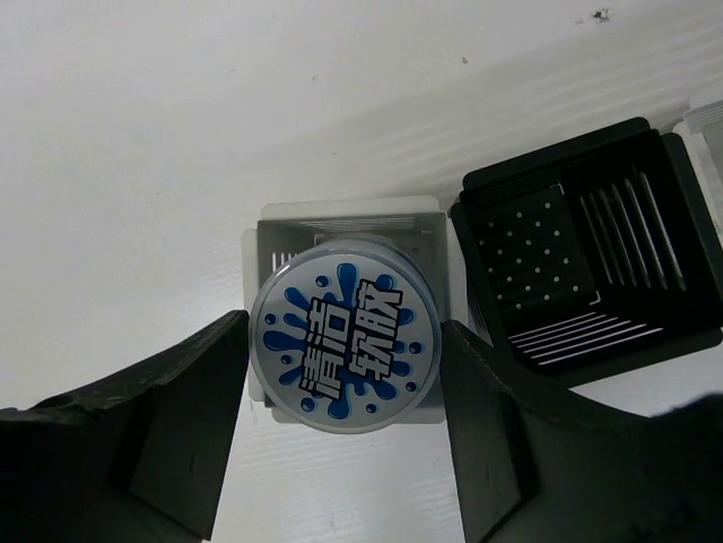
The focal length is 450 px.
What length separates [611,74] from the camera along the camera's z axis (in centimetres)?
25.4

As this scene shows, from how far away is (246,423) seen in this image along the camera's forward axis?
11.32 inches

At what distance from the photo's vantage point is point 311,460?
0.928 feet

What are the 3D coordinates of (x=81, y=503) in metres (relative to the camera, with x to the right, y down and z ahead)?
(-0.040, 0.032, 0.062)

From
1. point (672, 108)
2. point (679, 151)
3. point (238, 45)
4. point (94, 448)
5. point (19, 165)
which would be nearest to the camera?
point (94, 448)

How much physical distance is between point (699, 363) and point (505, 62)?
208mm

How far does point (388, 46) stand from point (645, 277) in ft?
0.635

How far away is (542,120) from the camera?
0.853 ft

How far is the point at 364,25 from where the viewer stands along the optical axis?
271mm

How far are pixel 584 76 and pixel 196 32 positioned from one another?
0.243 m

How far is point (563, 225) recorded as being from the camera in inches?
10.11

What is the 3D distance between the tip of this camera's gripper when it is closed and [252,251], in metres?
0.052

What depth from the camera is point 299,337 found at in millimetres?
139

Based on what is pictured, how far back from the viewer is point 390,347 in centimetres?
13.6

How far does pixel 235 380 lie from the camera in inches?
5.18

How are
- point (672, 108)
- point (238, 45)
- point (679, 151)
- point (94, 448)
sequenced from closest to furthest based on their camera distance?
1. point (94, 448)
2. point (679, 151)
3. point (672, 108)
4. point (238, 45)

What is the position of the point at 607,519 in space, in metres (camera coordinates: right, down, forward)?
(0.031, 0.030, 0.055)

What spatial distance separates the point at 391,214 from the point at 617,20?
0.205m

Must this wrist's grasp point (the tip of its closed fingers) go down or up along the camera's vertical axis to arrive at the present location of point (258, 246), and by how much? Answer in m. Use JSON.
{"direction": "up", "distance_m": 0.028}

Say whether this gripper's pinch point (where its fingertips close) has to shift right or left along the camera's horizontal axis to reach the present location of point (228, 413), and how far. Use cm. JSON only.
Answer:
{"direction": "left", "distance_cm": 3.1}

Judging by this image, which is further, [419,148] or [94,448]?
[419,148]

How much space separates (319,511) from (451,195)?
8.52 inches

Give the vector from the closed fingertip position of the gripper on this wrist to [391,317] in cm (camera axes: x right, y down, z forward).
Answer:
(1.5, -0.4, -1.3)

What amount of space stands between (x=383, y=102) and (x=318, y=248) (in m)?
0.167

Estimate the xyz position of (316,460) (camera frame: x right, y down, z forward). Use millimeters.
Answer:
(-29, 118, 282)

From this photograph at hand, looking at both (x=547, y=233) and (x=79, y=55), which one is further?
(x=79, y=55)

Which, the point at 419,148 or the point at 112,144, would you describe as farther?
the point at 112,144
